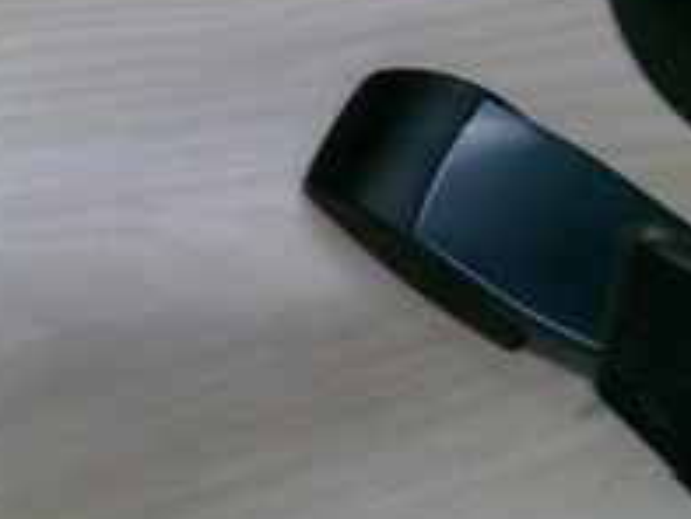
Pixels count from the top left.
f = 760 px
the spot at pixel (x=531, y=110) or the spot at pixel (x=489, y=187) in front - the spot at pixel (x=489, y=187)
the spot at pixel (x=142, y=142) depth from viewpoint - 17.5 centimeters
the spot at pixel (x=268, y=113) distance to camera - 18.8 centimeters
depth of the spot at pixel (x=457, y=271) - 17.6 centimeters
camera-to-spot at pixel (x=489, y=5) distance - 21.9 centimeters
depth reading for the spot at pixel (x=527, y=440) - 18.5 centimeters
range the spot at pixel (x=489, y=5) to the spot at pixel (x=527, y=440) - 11.7 centimeters
